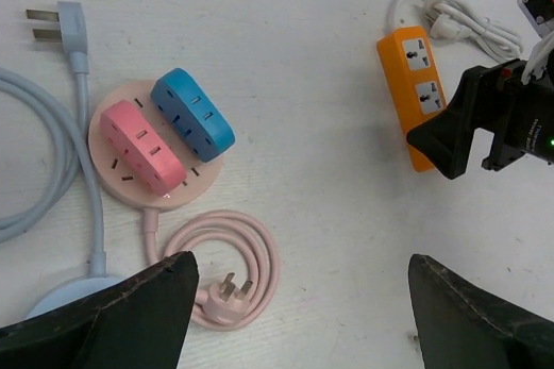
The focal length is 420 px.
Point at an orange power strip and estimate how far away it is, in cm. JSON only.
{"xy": [407, 63], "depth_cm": 45.7}
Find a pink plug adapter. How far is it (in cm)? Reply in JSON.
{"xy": [131, 135], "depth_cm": 25.9}
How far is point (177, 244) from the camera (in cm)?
34.3
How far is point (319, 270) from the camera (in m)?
0.417
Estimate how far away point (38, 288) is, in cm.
30.0
